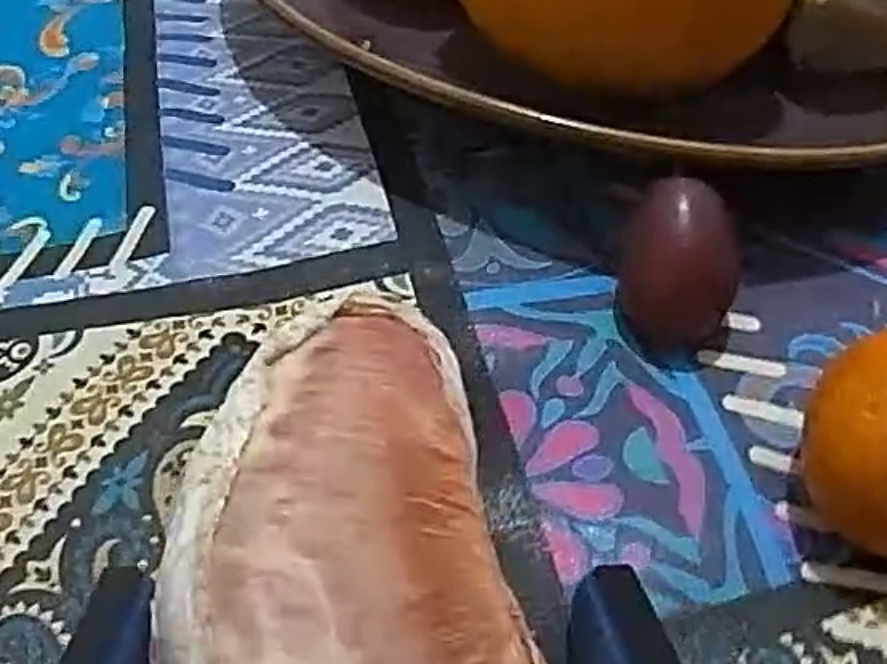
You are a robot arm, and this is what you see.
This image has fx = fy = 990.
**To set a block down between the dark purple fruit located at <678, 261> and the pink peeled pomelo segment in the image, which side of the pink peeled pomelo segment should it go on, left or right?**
Right

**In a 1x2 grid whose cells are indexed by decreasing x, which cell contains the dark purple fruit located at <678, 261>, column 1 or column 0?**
Column 0

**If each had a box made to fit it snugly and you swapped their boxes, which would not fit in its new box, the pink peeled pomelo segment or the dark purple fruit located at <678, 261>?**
The pink peeled pomelo segment

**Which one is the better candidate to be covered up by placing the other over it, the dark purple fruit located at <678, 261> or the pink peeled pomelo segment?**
The dark purple fruit

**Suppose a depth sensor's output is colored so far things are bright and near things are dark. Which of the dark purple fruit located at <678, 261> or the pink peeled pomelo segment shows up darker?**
The pink peeled pomelo segment

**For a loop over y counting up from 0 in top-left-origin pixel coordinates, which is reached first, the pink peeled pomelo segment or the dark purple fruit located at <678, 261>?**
The dark purple fruit

